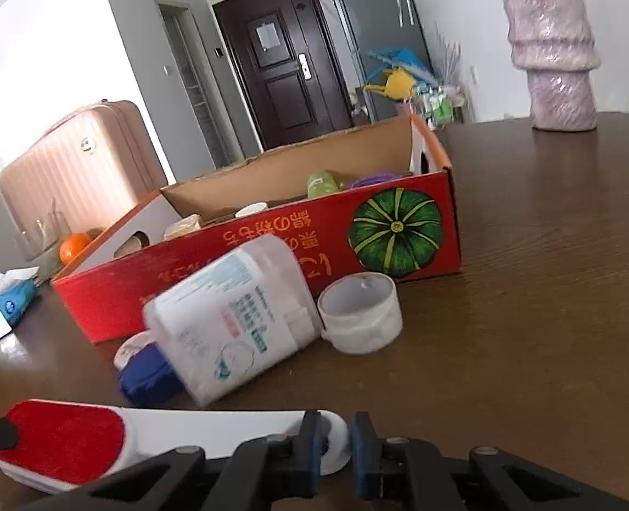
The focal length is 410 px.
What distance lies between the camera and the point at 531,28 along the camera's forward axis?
1.439 feet

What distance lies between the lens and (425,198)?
0.229m

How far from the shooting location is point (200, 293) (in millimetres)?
194

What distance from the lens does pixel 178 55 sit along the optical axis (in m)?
3.326

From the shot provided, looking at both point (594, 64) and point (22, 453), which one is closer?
point (22, 453)

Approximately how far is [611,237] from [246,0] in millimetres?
4970

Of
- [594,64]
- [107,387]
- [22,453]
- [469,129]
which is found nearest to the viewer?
[22,453]

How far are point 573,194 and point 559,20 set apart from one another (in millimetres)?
298

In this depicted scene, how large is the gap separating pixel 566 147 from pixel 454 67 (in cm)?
188.9

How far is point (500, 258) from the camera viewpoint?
0.253 m

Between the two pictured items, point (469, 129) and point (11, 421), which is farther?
point (469, 129)

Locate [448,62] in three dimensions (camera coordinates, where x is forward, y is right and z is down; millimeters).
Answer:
(2122, 751, -1162)

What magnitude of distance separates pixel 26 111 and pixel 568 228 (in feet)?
11.987

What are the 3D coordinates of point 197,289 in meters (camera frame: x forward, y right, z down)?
(0.197, -0.058, 0.016)

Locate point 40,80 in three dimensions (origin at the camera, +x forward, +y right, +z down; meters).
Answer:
(2.461, -2.125, -1.476)

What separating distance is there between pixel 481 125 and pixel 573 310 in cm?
49.7

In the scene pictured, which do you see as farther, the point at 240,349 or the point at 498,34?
the point at 498,34

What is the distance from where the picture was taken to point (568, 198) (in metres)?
0.304

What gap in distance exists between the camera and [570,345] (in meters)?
0.169

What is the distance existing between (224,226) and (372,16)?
2982 millimetres

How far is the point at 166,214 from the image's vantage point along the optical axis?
1.588 ft

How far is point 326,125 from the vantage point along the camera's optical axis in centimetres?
471.1

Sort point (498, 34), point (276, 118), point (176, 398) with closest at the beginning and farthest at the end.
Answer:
point (176, 398) → point (498, 34) → point (276, 118)
